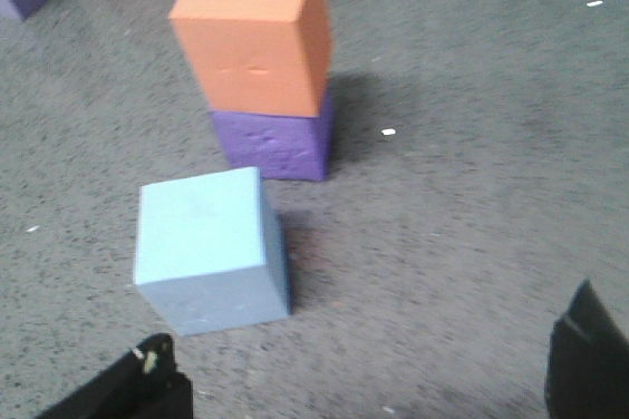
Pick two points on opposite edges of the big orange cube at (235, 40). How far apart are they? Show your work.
Actual size: about 8.1 cm
Endpoints: (178, 40), (330, 40)
Size in pixels = 330 - 178 = 152 px
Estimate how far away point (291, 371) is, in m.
0.283
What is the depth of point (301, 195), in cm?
34.5
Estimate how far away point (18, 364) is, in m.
0.296
